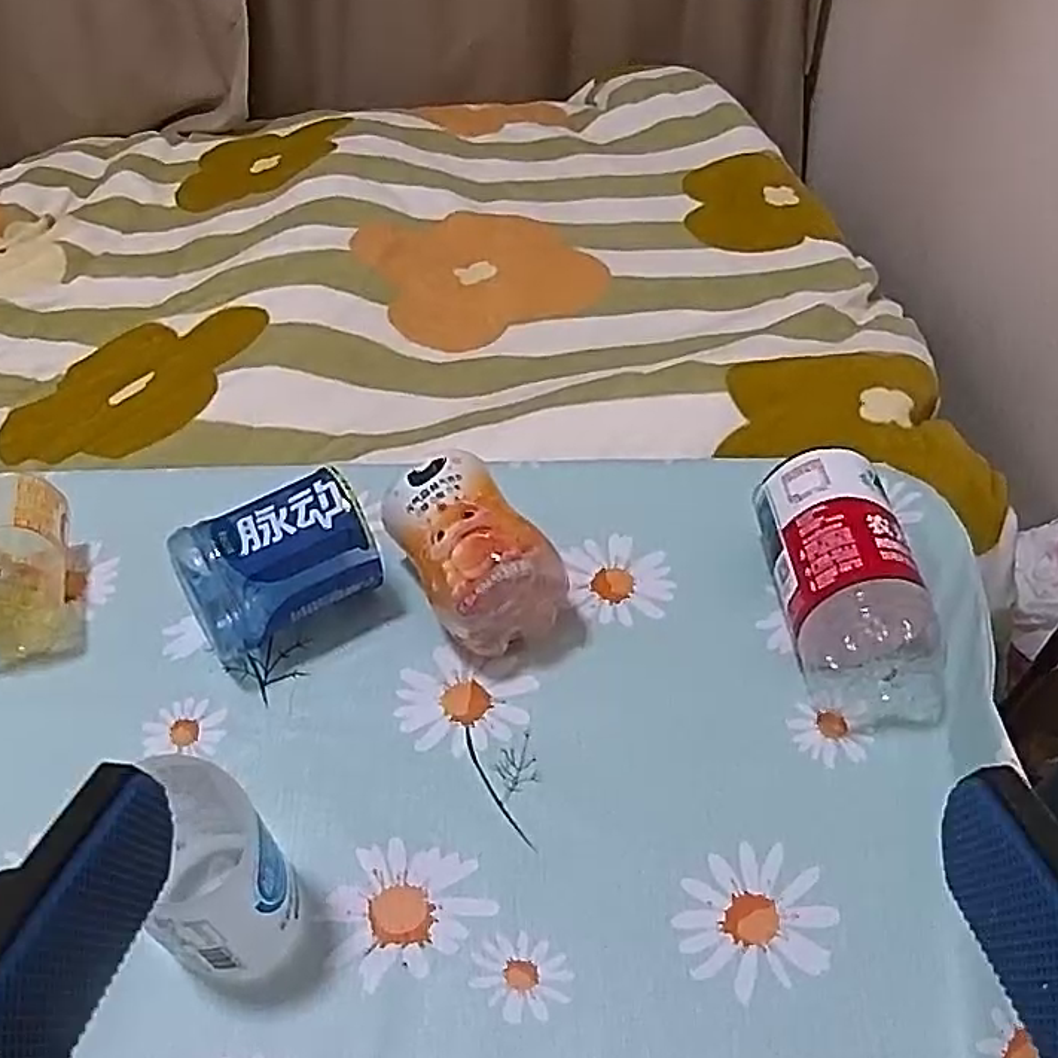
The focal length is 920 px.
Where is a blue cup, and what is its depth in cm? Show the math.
Pixel: (281, 558)
Edges: (192, 608), (370, 533)
Span in pixels = √((370 − 192)² + (608 − 533)²) = 193 px
Actual span ≈ 8.6 cm
Depth = focal length × actual span ÷ span in pixels = 920 × 8.6 ÷ 193 = 41.0 cm
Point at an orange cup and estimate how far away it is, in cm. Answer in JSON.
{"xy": [482, 566], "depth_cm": 38.1}
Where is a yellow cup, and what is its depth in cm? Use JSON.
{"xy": [14, 573], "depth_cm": 37.4}
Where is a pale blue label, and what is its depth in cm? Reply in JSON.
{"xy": [229, 886], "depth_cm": 27.2}
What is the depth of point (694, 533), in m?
0.473
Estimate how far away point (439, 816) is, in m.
0.356
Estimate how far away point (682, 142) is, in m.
1.234
